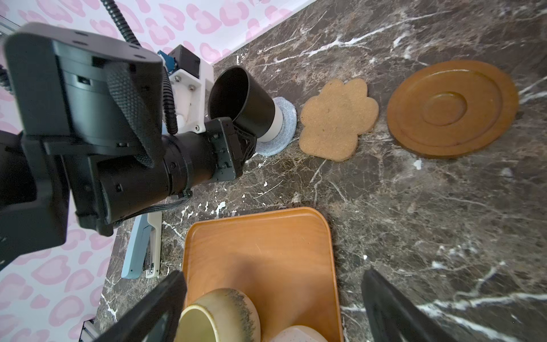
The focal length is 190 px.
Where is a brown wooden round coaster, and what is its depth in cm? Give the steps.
Pixel: (453, 107)
Edge pixels: (438, 63), (467, 153)
Span in pixels = sqrt((467 - 438)^2 + (153 - 63)^2) = 95 px
Actual span: about 10.7 cm
Depth = focal length * actual span / span in pixels = 190 * 10.7 / 95 = 21.4 cm
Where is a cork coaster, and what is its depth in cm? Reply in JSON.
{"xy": [339, 113], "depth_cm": 28.7}
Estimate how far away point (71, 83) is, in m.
0.10
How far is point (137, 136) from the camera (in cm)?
13.0
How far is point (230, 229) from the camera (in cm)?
35.4
